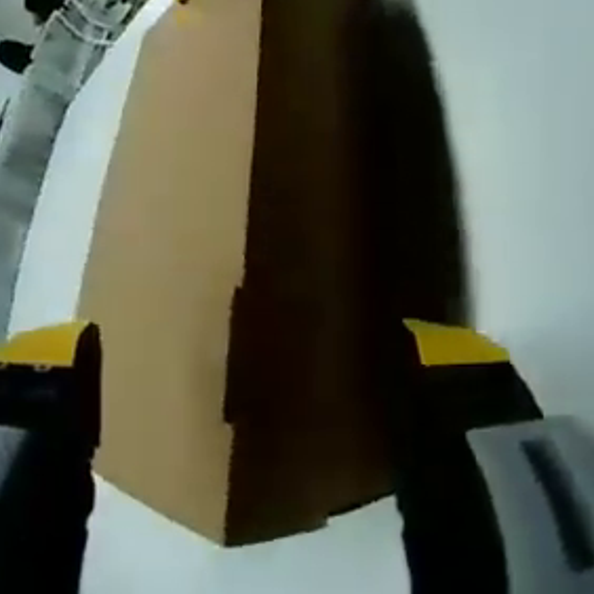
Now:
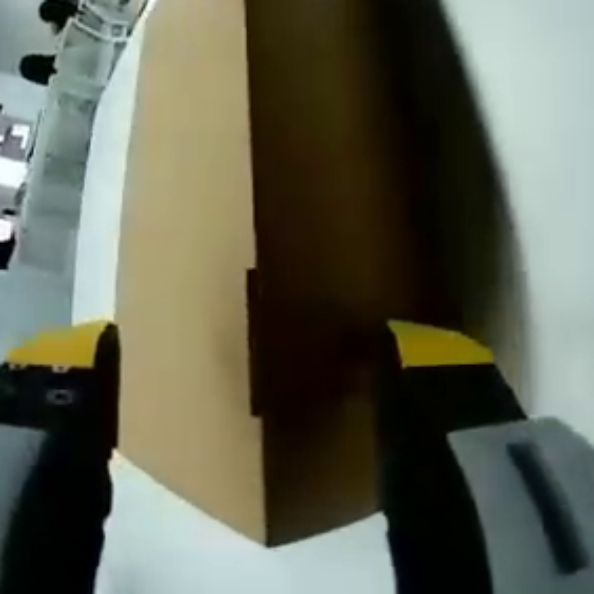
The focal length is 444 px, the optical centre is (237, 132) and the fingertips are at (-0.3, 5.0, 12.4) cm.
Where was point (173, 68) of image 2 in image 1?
[172, 88]
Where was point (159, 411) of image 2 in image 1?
[129, 412]
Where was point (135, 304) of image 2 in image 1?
[109, 305]
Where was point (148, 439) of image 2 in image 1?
[115, 438]
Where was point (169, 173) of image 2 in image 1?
[154, 191]
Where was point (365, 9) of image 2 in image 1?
[360, 61]
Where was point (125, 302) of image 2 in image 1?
[95, 302]
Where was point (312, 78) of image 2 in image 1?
[306, 124]
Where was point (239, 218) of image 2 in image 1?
[231, 239]
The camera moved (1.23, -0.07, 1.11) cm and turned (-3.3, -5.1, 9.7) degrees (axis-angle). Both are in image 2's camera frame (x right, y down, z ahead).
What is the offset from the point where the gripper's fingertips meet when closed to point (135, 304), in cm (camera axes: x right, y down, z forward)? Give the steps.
Match in image 1: (109, 305)
Lens distortion: too large to triangulate
Depth ≈ 19.8 cm
Right of the camera ≈ -4.9 cm
Down from the camera ≈ 8.2 cm
Offset = (right, down, depth) - fingertips = (-4.9, 8.2, 19.8) - (-0.3, 5.0, 12.4) = (-4.6, 3.2, 7.4) cm
Between the fingers? no
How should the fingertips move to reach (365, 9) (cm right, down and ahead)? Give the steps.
Match in image 1: (360, 61)
Lens distortion: too large to triangulate
Depth ≈ 21.9 cm
Right of the camera ≈ 6.7 cm
Down from the camera ≈ -6.5 cm
Offset = (right, down, depth) - fingertips = (6.7, -6.5, 21.9) - (-0.3, 5.0, 12.4) = (7.0, -11.5, 9.5) cm
Between the fingers? no
